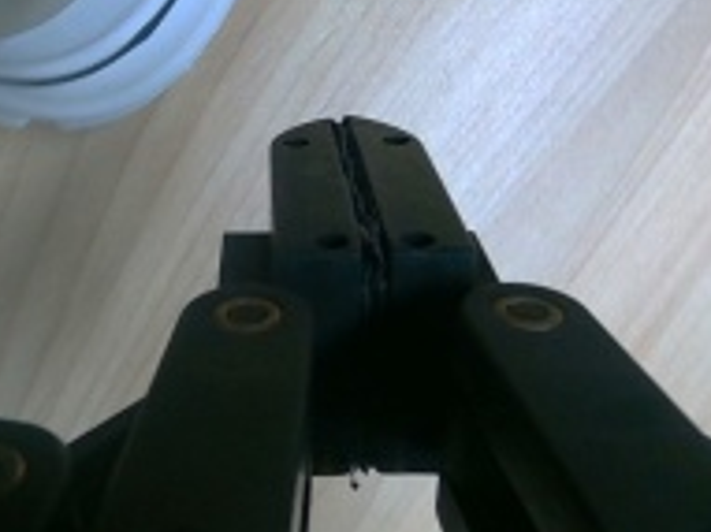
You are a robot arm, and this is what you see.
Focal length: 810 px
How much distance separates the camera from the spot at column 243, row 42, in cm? About 17.9 cm.
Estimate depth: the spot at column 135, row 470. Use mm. It's roughly 59 mm from the lens.
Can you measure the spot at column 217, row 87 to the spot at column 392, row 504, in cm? Somewhere around 11.0 cm.
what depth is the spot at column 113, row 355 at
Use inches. The depth is 7.3 in.
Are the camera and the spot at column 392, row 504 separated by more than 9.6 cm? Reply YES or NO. YES
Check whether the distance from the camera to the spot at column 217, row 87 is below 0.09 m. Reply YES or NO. NO
